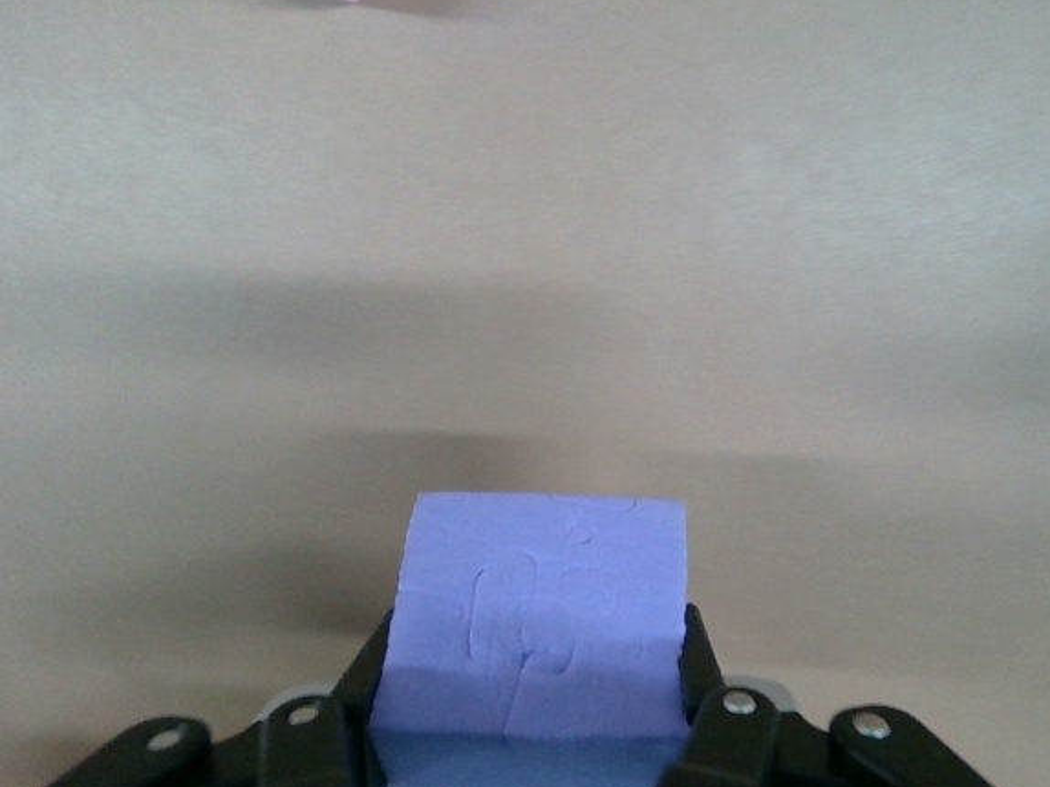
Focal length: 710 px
Measured across, the purple block at 538,621 comes to 55mm.
